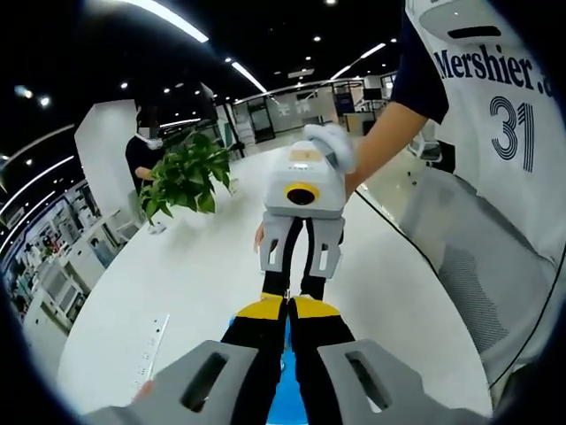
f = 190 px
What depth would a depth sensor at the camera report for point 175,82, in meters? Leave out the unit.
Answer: 2.64
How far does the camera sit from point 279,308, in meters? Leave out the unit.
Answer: 0.10
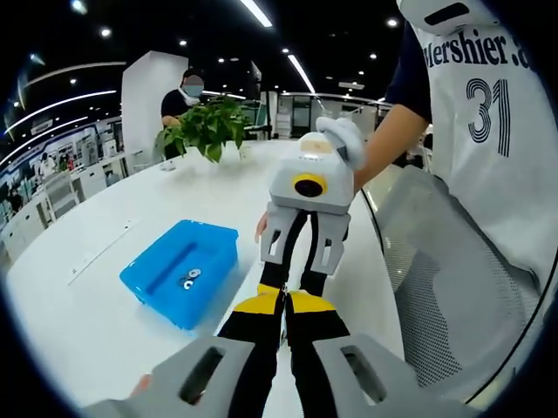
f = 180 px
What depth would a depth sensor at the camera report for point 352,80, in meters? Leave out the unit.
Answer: 4.20
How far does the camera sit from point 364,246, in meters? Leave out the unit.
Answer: 0.32
